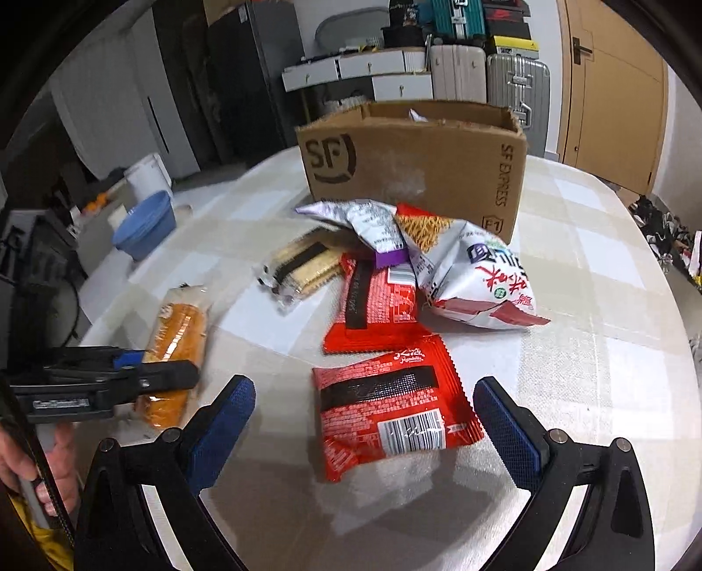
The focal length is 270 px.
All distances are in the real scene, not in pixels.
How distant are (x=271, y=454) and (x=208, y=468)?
85 millimetres

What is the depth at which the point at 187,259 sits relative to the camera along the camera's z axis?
0.313 meters

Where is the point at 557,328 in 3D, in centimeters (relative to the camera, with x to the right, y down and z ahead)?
(14.6, 1.8, 16.3)

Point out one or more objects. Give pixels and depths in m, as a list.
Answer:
- blue bowl (145, 224): 0.409 m
- red snack packet (386, 404): 0.127 m
- silver bag (364, 220): 0.188 m
- open SF cardboard box (417, 163): 0.201 m
- white cup (149, 176): 0.693 m
- cracker pack (303, 264): 0.226 m

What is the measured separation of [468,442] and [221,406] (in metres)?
0.115

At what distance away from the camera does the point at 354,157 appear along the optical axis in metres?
0.222

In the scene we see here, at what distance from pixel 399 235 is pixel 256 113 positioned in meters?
2.350

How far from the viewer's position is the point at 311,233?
254 millimetres

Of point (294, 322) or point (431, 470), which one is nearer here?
point (431, 470)

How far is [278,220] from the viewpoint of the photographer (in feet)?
1.063

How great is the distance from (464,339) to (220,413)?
151 millimetres

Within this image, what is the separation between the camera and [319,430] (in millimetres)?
146

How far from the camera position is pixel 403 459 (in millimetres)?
127

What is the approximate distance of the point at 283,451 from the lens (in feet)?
0.458

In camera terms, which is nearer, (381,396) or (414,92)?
(381,396)

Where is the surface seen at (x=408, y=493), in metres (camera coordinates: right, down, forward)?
(0.024, 0.099, 0.114)

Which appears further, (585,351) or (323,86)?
(323,86)

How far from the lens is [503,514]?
94 millimetres
